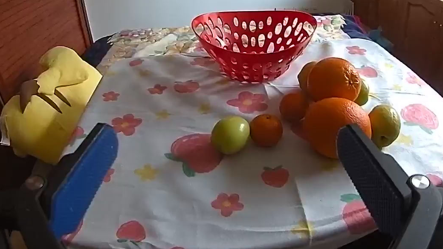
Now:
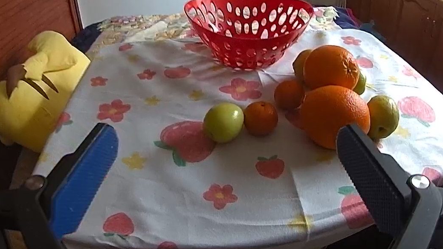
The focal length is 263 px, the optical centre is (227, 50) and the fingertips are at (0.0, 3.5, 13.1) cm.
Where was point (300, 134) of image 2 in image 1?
[304, 144]
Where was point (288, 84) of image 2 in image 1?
[292, 96]
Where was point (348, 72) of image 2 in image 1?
[350, 83]
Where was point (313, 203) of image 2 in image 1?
[316, 210]
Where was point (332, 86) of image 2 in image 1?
[334, 98]
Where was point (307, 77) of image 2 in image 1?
[311, 89]
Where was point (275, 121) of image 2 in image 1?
[280, 132]
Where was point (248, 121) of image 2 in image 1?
[254, 133]
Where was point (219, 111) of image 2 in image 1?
[226, 123]
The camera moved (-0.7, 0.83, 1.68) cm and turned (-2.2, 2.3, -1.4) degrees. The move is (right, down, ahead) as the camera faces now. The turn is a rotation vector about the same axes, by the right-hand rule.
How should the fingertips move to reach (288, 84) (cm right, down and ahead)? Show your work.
In image 1: (292, 96)
Lens distortion: small
Without the rotation = (292, 96) rotated by (2.2, -2.3, 1.4) degrees = (280, 87)
Parallax in x = 280 - 288 = -8 px, too small to triangulate
Depth by eye ≈ 38.0 cm
Right of the camera ≈ 8.9 cm
Down from the camera ≈ 5.1 cm
From the fingertips = (right, down, depth) - fingertips = (8.9, 5.1, 38.0) - (0.0, 3.5, 13.1) = (8.9, 1.6, 24.9) cm
Would closing now pinch that exact spot? no
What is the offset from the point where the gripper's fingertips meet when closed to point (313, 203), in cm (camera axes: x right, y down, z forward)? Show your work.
In image 1: (316, 210)
Lens distortion: too large to triangulate
Depth by eye ≈ 23.9 cm
Right of the camera ≈ 9.3 cm
Down from the camera ≈ 16.7 cm
From the fingertips = (right, down, depth) - fingertips = (9.3, 16.7, 23.9) - (0.0, 3.5, 13.1) = (9.3, 13.2, 10.8) cm
Would closing now pinch that exact spot? no
